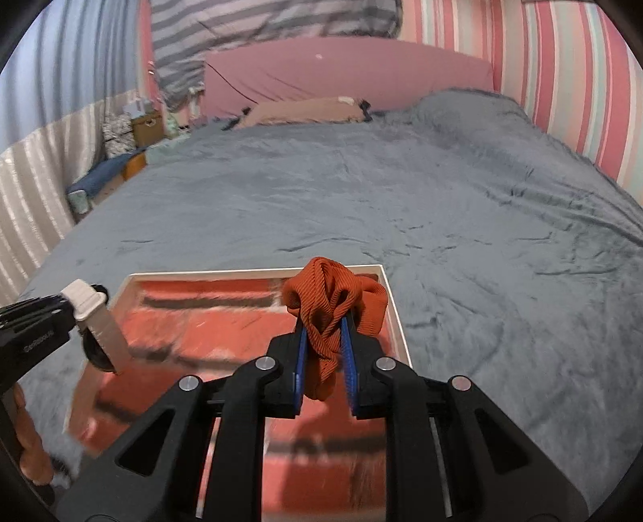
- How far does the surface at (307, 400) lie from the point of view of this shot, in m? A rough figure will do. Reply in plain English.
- From the viewpoint of this photo, the surface at (307, 400) is 0.19 meters away.
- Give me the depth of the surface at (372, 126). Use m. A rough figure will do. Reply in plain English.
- From where the picture was taken, the surface at (372, 126) is about 1.00 meters away.
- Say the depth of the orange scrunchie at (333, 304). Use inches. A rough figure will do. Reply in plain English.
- The depth of the orange scrunchie at (333, 304) is 4 inches.
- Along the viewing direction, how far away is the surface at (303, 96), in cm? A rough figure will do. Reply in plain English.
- The depth of the surface at (303, 96) is 132 centimeters.
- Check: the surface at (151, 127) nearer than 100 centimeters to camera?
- no
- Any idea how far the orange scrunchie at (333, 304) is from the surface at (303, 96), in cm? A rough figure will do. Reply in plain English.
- The Euclidean distance from the orange scrunchie at (333, 304) to the surface at (303, 96) measures 159 centimeters.
